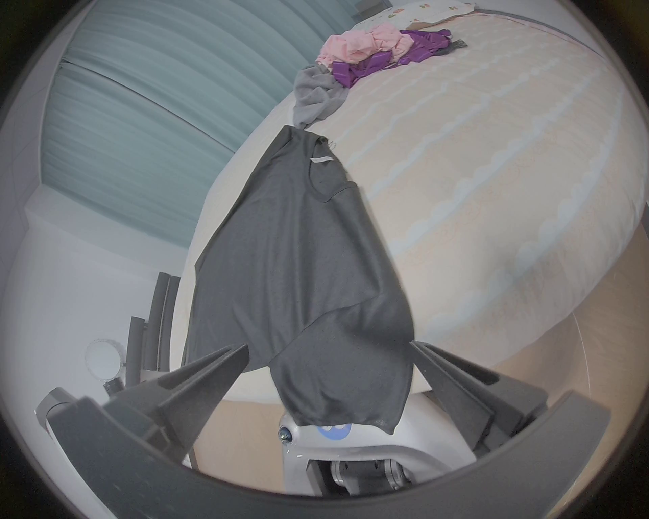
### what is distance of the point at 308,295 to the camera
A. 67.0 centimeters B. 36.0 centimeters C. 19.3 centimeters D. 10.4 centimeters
C

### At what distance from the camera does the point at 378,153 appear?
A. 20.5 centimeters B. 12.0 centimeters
A

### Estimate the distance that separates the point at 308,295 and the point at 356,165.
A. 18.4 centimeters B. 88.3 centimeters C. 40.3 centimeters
A

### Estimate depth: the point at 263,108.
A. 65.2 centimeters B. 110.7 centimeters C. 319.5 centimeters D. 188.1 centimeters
B

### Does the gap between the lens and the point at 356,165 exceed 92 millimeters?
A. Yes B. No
A

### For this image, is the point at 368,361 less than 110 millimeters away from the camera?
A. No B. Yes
A

